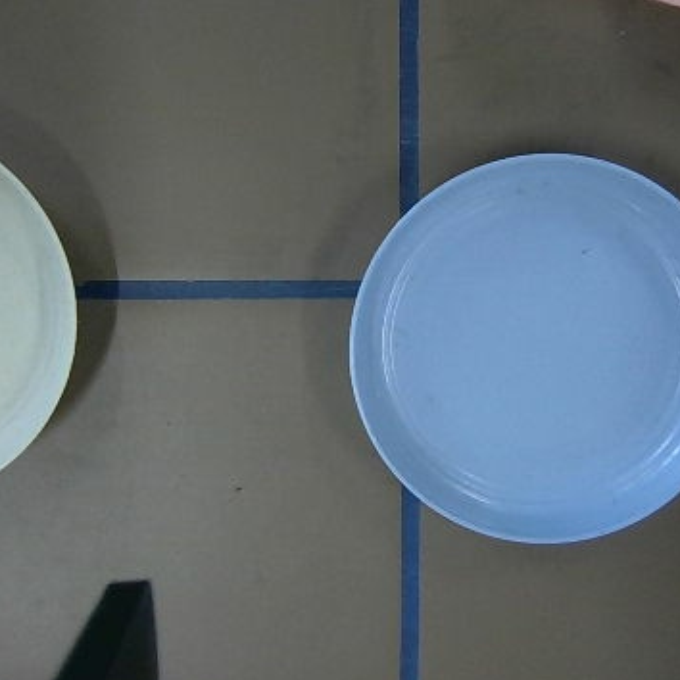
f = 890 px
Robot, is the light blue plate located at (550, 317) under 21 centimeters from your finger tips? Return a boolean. False
